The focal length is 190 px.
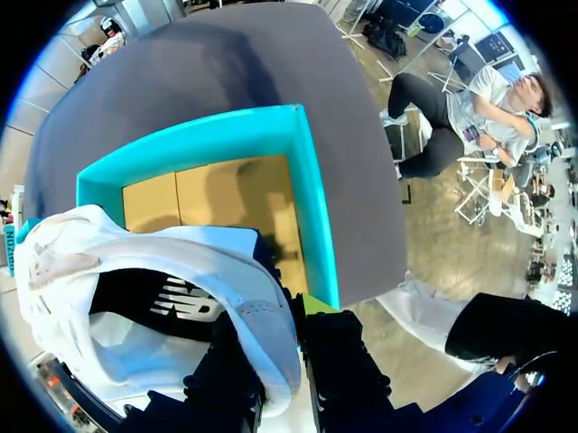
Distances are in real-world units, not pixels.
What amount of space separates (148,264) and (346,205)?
0.337m

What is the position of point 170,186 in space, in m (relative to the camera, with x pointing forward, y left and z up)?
(0.307, 0.221, 0.065)

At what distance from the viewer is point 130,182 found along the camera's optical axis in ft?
0.923

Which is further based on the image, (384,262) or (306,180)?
(384,262)

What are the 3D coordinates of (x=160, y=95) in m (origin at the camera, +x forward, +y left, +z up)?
(0.300, 0.300, 0.297)

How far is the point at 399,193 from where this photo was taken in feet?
1.219

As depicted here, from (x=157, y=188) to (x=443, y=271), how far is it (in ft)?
6.982

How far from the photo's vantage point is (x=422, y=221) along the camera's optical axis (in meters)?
1.291

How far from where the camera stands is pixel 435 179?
1312 millimetres

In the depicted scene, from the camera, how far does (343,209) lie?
0.354m

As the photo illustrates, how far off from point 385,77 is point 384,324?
2.206 meters

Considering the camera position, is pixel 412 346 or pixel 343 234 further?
pixel 412 346

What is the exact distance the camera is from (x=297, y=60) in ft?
1.108

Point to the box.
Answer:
(316,207)

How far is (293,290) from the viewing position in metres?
0.334

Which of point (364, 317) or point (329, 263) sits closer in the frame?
point (329, 263)

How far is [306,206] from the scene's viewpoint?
258 millimetres

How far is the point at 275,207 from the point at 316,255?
124mm
